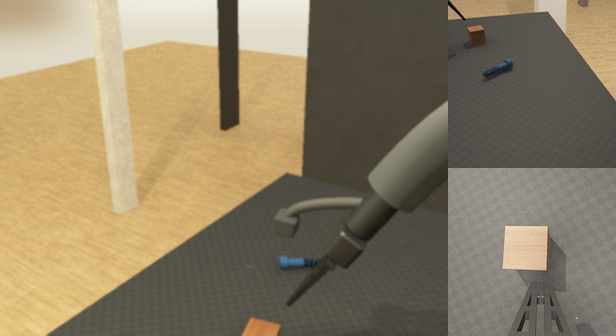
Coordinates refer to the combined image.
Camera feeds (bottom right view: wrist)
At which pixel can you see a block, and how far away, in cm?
(526, 248), 15.1 cm

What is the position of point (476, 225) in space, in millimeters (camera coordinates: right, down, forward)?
(-79, -38, 214)

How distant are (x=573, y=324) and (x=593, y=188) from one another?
17.6 centimetres

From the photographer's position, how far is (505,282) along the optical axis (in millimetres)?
196

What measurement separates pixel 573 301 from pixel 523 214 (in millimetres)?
132

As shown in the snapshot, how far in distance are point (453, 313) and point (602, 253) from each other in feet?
0.694

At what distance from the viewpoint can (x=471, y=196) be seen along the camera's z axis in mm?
221

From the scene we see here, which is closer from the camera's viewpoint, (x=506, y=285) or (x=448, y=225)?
(x=506, y=285)

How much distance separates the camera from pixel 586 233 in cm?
18.6

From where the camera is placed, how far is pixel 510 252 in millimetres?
153

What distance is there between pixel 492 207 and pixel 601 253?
16.0 centimetres

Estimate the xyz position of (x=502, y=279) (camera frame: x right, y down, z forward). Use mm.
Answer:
(-38, 37, 198)

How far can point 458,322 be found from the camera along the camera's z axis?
0.660ft

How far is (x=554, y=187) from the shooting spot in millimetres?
200

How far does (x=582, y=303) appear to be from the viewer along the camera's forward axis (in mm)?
177

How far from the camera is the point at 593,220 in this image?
18.6 centimetres

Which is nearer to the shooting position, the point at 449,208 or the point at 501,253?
the point at 501,253
